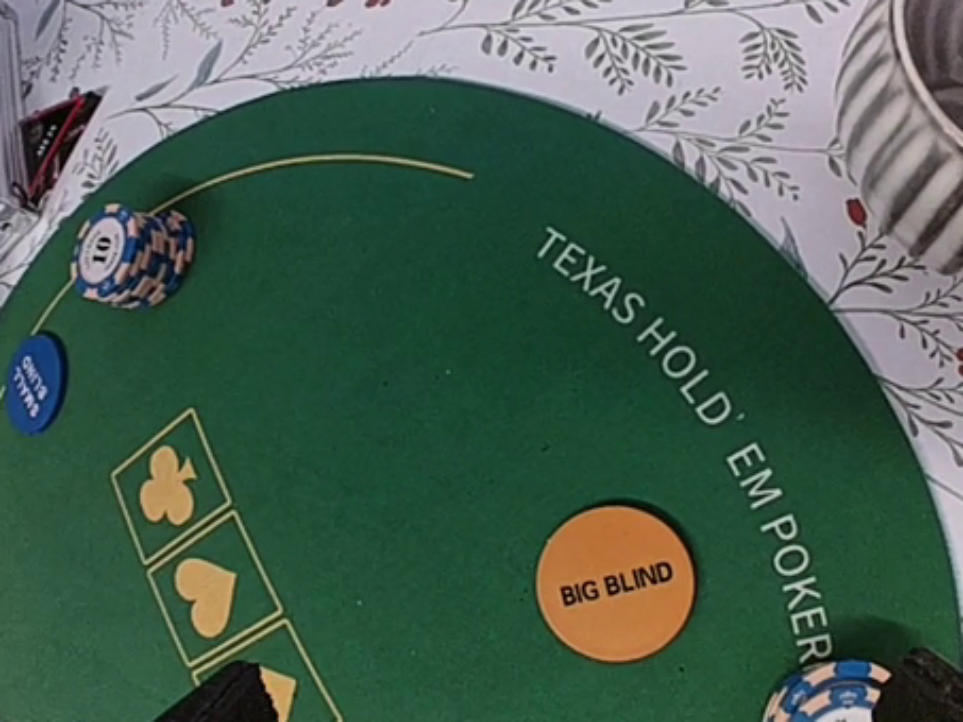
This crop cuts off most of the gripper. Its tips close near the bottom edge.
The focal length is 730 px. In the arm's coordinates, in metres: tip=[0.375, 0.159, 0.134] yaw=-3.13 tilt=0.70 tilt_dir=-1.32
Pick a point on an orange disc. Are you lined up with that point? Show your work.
Orange disc: at (615, 568)
Where the gripper would land, going straight down: (656, 600)
Gap right in the image ~ -0.013 m
Gap up in the image ~ 0.010 m
Image right, in the arm's axes = (cos(yaw), sin(yaw)) = (cos(-3.13), sin(-3.13)) = (-1.000, -0.012)
Image up, in the arm's axes = (-sin(yaw), cos(yaw)) = (0.012, -1.000)
Move = gap right * image right + gap up * image up = -0.013 * (-1.000, -0.012) + 0.010 * (0.012, -1.000) = (0.013, -0.010) m
Target = tip + move = (0.375, 0.159) + (0.013, -0.010) = (0.388, 0.149) m
Length of the move = sqrt(0.013**2 + (-0.010)**2) = 0.016 m
Lined up (within 0.02 m)? 0.016 < 0.02, so yes
